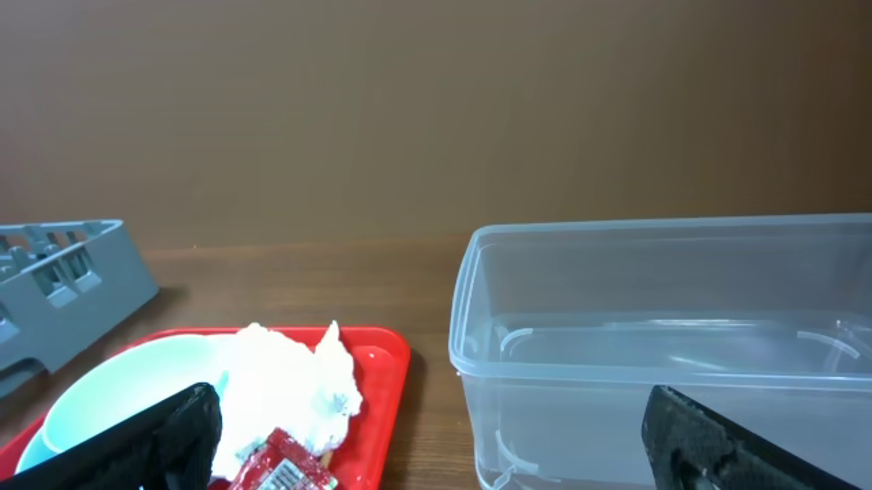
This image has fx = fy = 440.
<question>I want to know the distance between the gripper fingertips and the red serving tray at pixel (376, 346). (Unit: m) Format: JSON</question>
<answer>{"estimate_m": 0.326}</answer>
